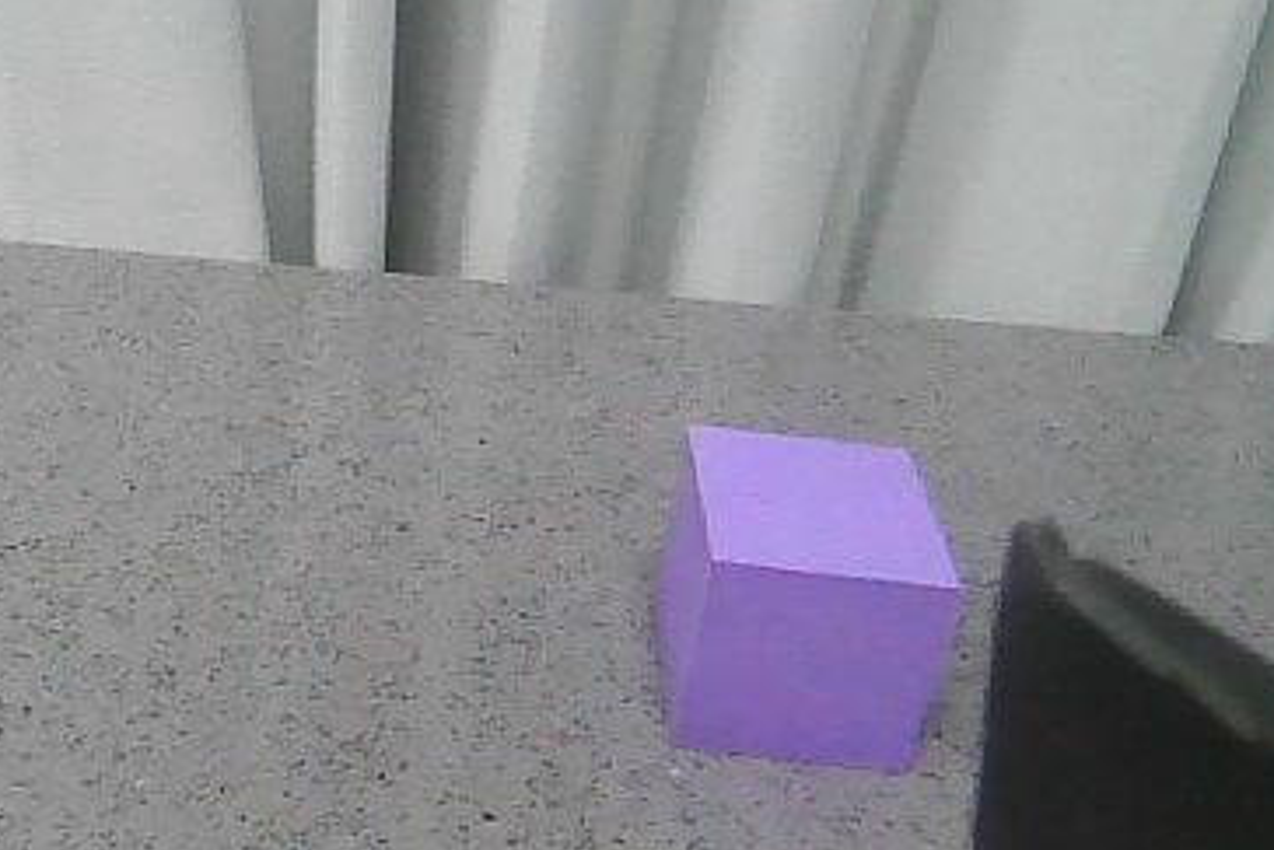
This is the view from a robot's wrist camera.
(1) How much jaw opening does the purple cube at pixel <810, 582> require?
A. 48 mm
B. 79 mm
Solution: B
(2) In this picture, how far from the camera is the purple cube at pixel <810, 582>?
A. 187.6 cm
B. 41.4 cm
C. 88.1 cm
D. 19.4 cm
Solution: B
